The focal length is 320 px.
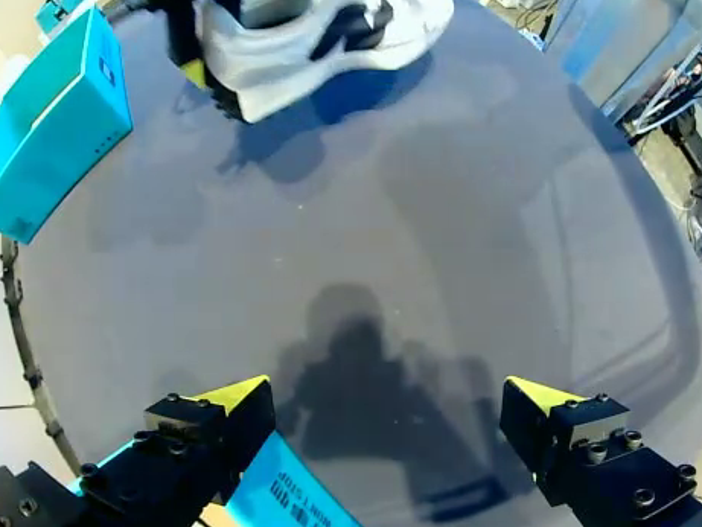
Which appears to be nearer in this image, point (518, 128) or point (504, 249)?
point (504, 249)

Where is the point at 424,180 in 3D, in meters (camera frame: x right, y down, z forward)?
(0.079, -0.092, 0.341)

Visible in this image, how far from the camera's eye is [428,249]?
0.323m

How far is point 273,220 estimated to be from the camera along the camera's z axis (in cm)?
33.6

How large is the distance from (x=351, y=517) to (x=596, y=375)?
1.051 ft

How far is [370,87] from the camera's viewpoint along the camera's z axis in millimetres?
374

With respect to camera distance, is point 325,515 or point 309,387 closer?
point 325,515

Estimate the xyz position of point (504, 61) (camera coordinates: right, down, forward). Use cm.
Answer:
(22.9, -31.7, 38.6)

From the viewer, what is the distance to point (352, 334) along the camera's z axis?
1.005 feet

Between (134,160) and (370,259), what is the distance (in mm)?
362

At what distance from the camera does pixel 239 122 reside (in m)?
0.369

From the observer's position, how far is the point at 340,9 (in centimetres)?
20.9

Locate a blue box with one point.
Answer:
[51,118]

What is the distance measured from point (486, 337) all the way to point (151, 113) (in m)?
0.546

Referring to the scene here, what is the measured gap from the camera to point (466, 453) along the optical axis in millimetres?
273

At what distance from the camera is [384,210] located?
0.334m

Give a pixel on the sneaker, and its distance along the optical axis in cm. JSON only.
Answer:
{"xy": [317, 17], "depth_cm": 20.4}

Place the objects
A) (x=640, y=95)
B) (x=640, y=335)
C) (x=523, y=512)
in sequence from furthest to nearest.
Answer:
(x=640, y=95) > (x=640, y=335) > (x=523, y=512)

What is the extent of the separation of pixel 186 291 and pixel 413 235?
25.4 cm
